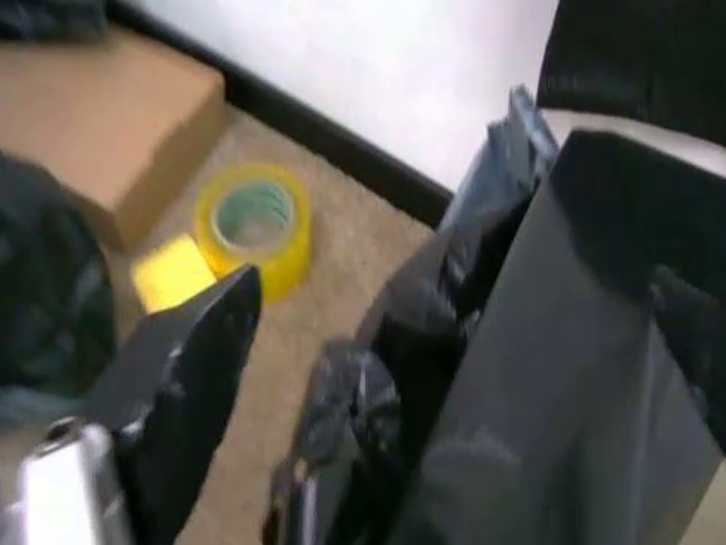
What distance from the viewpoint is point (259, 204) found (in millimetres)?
568

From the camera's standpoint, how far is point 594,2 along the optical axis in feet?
1.084

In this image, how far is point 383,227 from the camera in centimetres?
58.4

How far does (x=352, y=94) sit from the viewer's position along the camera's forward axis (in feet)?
1.828

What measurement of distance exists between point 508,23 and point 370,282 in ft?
0.813

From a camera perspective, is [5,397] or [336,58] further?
[336,58]

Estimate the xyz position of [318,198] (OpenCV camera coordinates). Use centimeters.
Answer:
(-5.5, -6.9, 60.3)

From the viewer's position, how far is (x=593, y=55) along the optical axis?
0.348 m

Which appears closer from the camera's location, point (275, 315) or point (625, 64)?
point (625, 64)

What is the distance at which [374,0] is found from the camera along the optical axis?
47.9 centimetres

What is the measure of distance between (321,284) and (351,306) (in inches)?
1.56

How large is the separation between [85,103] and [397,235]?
373 millimetres

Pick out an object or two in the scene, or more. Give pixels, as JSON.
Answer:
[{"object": "bag", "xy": [526, 419]}]

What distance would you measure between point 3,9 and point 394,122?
45.4 cm

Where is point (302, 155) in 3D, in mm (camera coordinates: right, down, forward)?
(-78, -115, 633)

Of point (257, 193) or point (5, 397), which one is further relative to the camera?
point (257, 193)

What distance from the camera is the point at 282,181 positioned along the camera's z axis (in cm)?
55.5

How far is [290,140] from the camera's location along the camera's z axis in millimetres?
644
